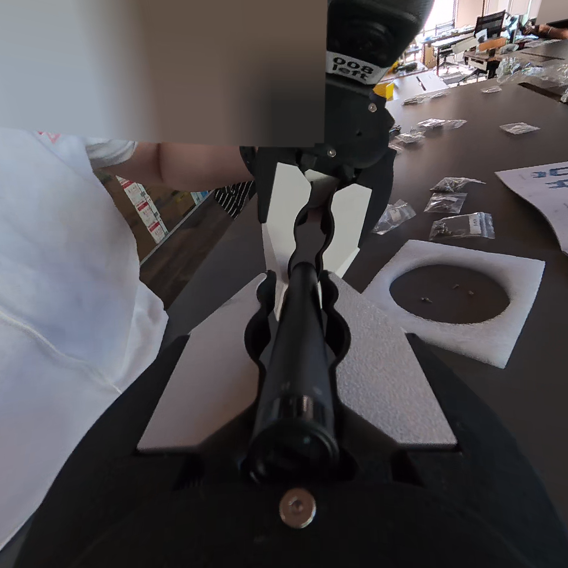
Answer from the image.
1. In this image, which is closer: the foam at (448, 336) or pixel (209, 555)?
pixel (209, 555)
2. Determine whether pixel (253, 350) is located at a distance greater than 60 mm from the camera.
Yes.
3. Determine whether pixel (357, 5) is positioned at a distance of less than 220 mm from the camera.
Yes.
